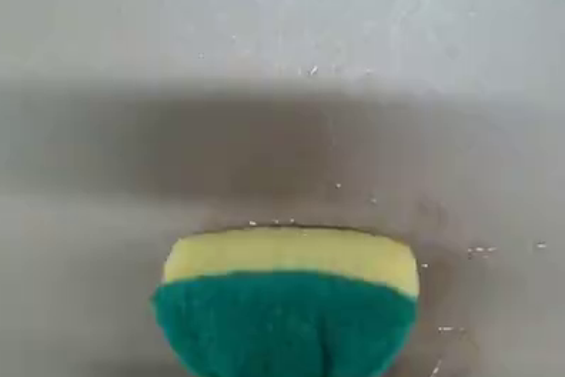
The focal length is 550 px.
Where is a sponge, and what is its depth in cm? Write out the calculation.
Position in the image: (284, 313)
Edges: (162, 282), (397, 350)
Size in the image = sqrt((397 - 162)^2 + (350 - 282)^2) = 245 px
Real size ≈ 6.2 cm
Distance = focal length * real size / size in the image = 550 * 6.2 / 245 = 13.9 cm
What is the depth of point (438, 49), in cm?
15.3
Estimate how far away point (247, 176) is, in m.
0.16
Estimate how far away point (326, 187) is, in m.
0.16
